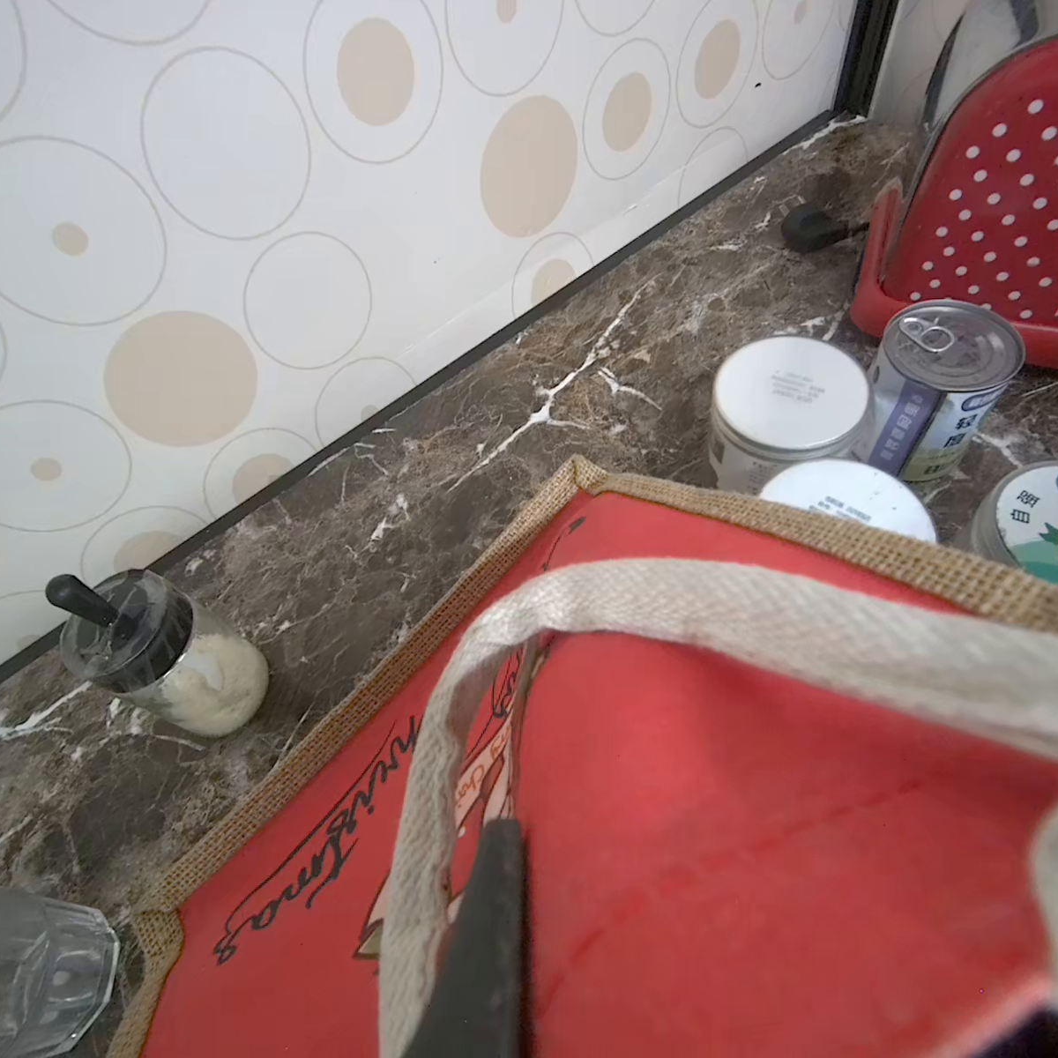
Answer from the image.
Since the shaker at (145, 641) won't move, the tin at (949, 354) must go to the left in the image to meet it.
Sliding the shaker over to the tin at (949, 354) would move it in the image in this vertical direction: up.
